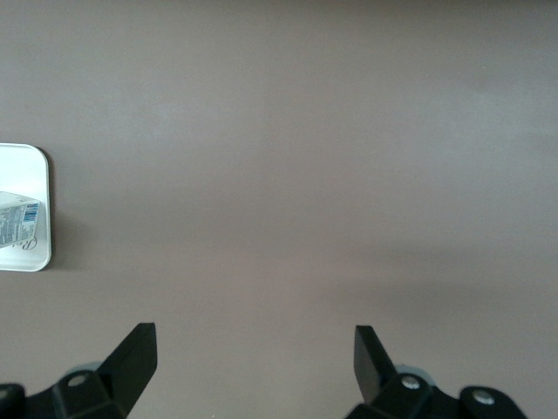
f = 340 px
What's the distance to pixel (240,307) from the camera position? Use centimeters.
Pixel (240,307) is at a depth of 60.4 cm.

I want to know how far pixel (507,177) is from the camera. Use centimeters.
Pixel (507,177) has a depth from the camera of 56.9 cm.

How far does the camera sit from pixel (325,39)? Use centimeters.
The distance between the lens and pixel (325,39) is 54.1 cm.

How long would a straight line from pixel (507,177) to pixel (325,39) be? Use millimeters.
The distance separating pixel (507,177) and pixel (325,39) is roughly 384 mm.

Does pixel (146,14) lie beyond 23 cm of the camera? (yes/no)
Yes

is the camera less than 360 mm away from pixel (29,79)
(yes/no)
No

